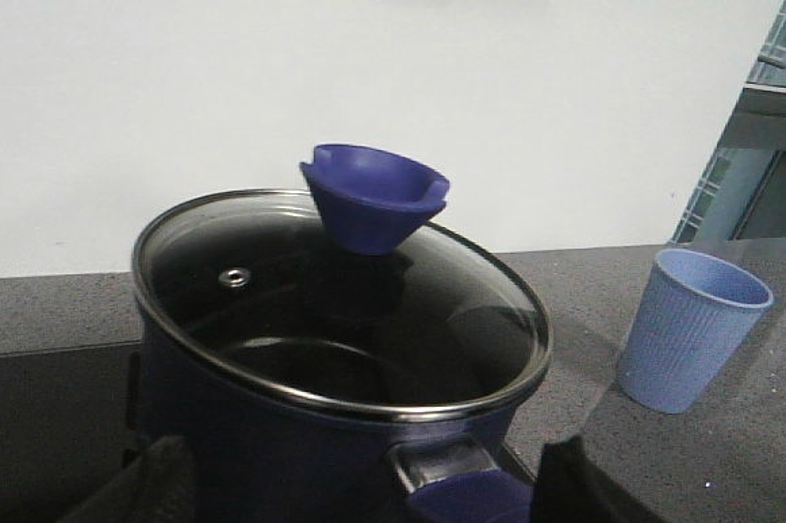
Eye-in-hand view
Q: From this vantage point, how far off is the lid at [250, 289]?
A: 239 mm
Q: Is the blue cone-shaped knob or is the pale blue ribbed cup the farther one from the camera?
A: the pale blue ribbed cup
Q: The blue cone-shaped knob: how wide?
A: 45 mm
